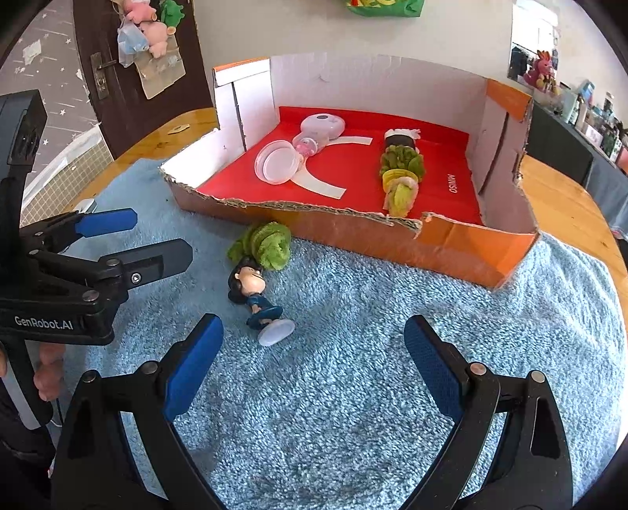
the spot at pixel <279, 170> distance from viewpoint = 0.20 metres.
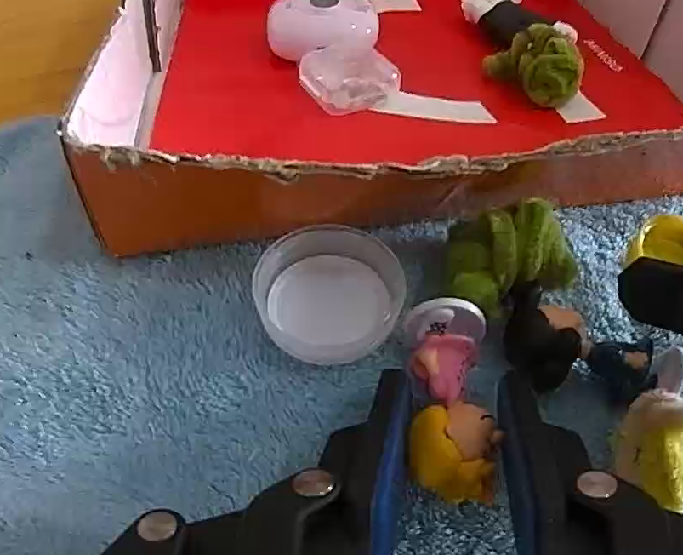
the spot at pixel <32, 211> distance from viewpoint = 0.17 metres.
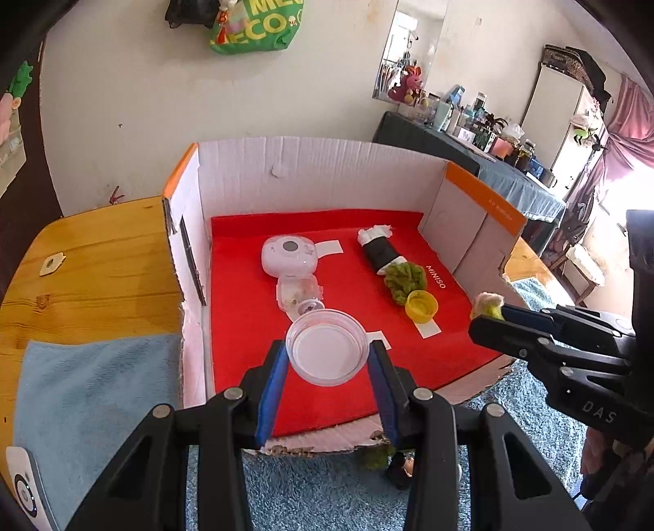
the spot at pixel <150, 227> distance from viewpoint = 0.26 metres.
